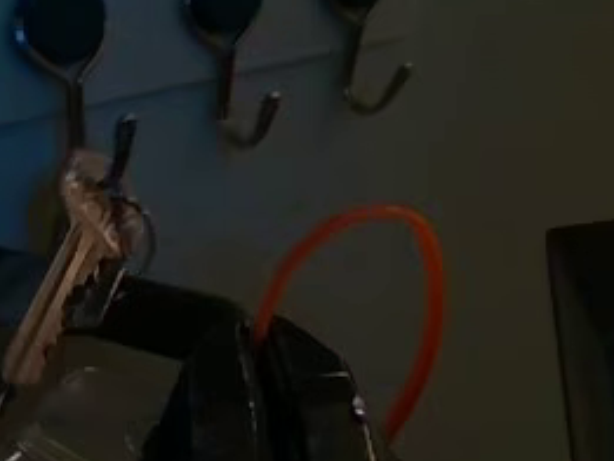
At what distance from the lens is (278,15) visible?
0.224 metres

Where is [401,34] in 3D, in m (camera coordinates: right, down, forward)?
(0.024, -0.051, 0.253)

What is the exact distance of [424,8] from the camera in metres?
0.258

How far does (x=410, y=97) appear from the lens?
0.846 ft

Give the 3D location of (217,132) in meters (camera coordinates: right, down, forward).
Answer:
(-0.020, -0.022, 0.216)

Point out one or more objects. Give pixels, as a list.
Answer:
- keys (78,255)

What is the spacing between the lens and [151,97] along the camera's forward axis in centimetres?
20.2

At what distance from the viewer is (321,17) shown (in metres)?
0.233

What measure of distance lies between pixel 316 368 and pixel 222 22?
0.133 meters

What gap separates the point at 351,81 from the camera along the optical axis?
0.796 feet

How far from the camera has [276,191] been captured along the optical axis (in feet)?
0.756

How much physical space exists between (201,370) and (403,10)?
0.584 feet

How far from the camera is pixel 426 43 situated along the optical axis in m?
0.260
